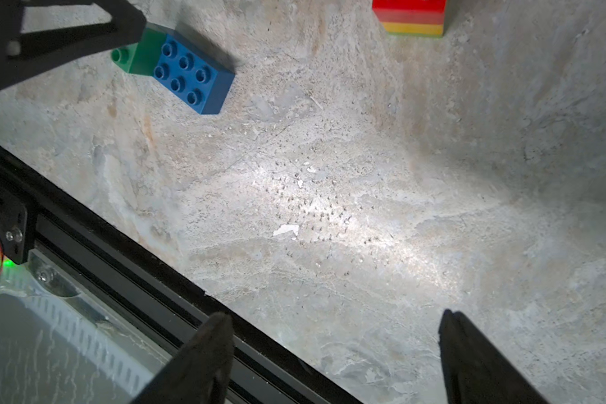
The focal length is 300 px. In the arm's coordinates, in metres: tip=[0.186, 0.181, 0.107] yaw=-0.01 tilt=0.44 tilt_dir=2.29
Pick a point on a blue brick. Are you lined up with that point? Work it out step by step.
Blue brick: pixel (188, 72)
Spot straight below the gripper: (379, 216)
Error right in the image ≈ -0.127 m
Error up in the image ≈ 0.087 m
Image right, in the arm's axes = (cos(yaw), sin(yaw)) = (cos(-0.01), sin(-0.01)) = (1.000, -0.010)
Image up, in the arm's axes = (-sin(yaw), cos(yaw)) = (0.010, 1.000)
Move = error right × image right + error up × image up = -0.127 × (1.000, -0.010) + 0.087 × (0.010, 1.000) = (-0.126, 0.088) m
Goal = tip + move = (0.186, 0.181) + (-0.126, 0.088) = (0.060, 0.269) m
Distance to move = √((-0.126)² + 0.088²) = 0.154 m
Lined up (within 0.02 m)? 0.154 ≥ 0.02, so no
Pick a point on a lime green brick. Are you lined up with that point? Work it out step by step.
Lime green brick: pixel (137, 59)
Spot straight below the gripper: (379, 216)
Error right in the image ≈ -0.154 m
Error up in the image ≈ 0.094 m
Image right, in the arm's axes = (cos(yaw), sin(yaw)) = (cos(-0.01), sin(-0.01)) = (1.000, -0.010)
Image up, in the arm's axes = (-sin(yaw), cos(yaw)) = (0.010, 1.000)
Move = error right × image right + error up × image up = -0.154 × (1.000, -0.010) + 0.094 × (0.010, 1.000) = (-0.153, 0.096) m
Goal = tip + move = (0.186, 0.181) + (-0.153, 0.096) = (0.033, 0.277) m
Distance to move = √((-0.153)² + 0.096²) = 0.181 m
Lined up (within 0.02 m)? 0.181 ≥ 0.02, so no
